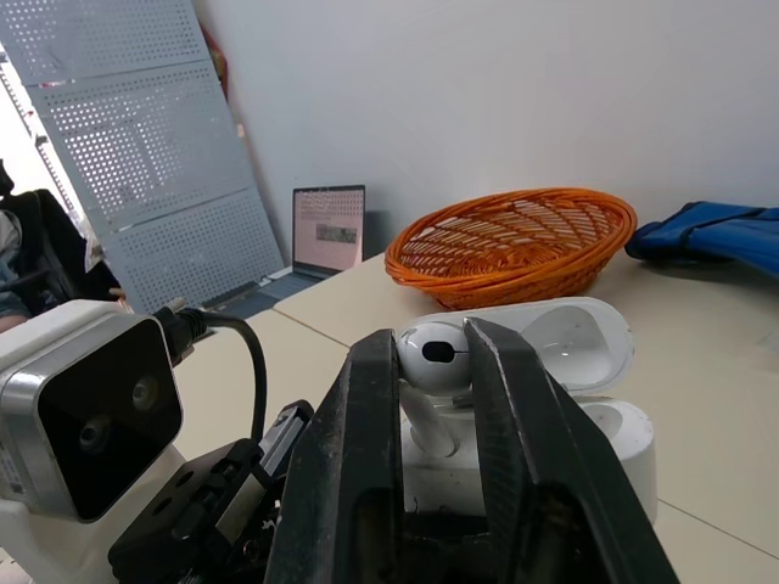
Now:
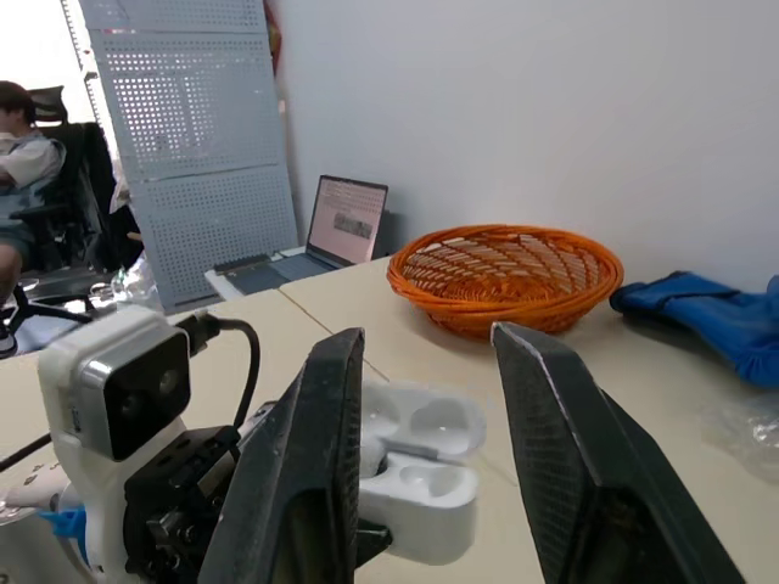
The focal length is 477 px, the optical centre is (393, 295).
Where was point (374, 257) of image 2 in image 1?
[364, 258]
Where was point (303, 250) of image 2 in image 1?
[290, 269]
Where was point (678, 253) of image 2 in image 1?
[686, 184]
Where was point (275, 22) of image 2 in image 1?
[217, 46]
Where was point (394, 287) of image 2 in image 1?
[396, 278]
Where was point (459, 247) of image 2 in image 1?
[453, 227]
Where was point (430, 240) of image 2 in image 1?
[422, 225]
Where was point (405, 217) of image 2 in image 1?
[388, 212]
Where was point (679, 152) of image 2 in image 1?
[667, 77]
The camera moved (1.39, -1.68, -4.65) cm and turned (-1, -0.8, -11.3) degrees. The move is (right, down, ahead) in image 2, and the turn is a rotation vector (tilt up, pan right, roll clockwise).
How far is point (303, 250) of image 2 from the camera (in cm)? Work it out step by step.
In image 1: (290, 269)
Lens distortion: small
Without the rotation = (290, 269) rotated by (1, 0.8, 11.3) degrees = (305, 242)
Parallax in y = 242 - 250 = -8 px, too small to triangulate
Depth ≈ 134.8 cm
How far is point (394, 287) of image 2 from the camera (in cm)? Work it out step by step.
In image 1: (396, 278)
Lens distortion: small
Without the rotation = (396, 278) rotated by (1, 0.8, 11.3) degrees = (407, 271)
Parallax in y = 271 - 287 = -16 px
Pixels from centre = 271 - 295 = -24 px
Depth = (focal length * move down - pixels from centre * move ahead) / parallax = (477 * (-1.68) - (-24) * (-4.65)) / (-16) = (-801.36 - 111.6) / (-16) = -912.96 / (-16) = 57.1 cm
